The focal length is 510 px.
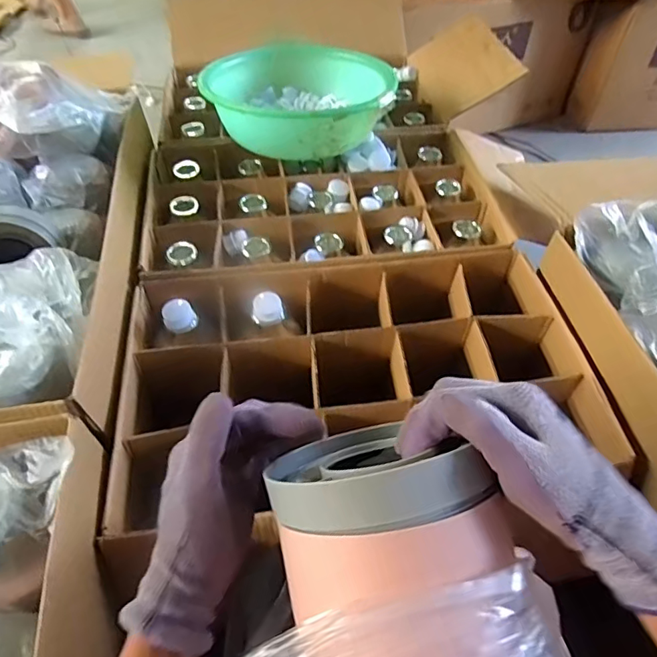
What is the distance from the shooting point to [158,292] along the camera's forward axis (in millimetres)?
692

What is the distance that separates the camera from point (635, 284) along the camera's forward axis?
59.0cm

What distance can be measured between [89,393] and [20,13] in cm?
136.7

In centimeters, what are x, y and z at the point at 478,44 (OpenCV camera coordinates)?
(28.3, -53.8, 96.9)

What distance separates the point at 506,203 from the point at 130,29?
1222 mm

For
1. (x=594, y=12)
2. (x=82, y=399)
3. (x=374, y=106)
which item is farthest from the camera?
(x=594, y=12)

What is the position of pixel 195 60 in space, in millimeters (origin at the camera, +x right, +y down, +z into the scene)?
(-260, -524, 1000)

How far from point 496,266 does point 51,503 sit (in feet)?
2.11

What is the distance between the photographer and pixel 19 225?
0.64 meters

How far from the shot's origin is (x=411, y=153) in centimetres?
90.8

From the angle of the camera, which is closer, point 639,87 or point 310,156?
point 310,156

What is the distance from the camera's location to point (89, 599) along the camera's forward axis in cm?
45.2

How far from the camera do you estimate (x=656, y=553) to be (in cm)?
24.1

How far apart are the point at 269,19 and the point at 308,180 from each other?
0.39 m

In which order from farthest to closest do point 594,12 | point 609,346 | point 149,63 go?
point 149,63, point 594,12, point 609,346

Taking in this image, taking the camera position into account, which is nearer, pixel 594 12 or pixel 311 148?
pixel 311 148

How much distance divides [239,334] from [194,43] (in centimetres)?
63.7

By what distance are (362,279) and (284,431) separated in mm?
450

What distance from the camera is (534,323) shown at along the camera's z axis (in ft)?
2.31

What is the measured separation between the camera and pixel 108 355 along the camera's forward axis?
0.60 m

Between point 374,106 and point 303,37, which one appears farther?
point 303,37

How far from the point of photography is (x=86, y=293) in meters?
0.60

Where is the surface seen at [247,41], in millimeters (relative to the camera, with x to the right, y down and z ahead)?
(-159, -565, 1009)
